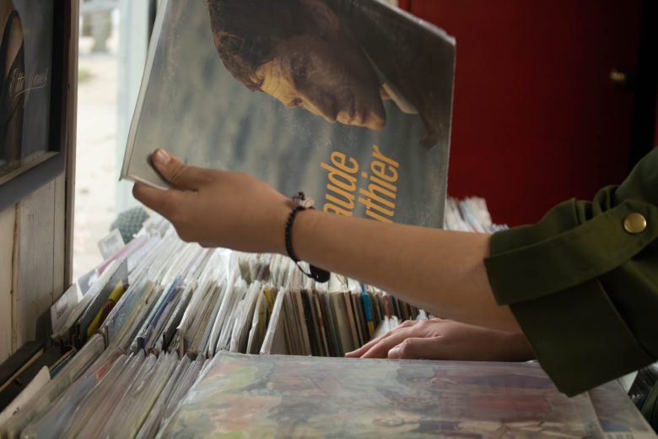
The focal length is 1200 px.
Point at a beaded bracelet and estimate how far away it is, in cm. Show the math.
Position in the image: (288, 238)
Endpoints: (293, 197), (316, 281)
Span in pixels = √((316 − 293)² + (281 − 197)²) = 87 px
Real span ≈ 7.6 cm
Distance = focal length × real span / span in pixels = 1200 × 7.6 / 87 = 104.8 cm
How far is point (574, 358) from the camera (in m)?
0.948
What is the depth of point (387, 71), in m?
1.366
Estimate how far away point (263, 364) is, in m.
1.110
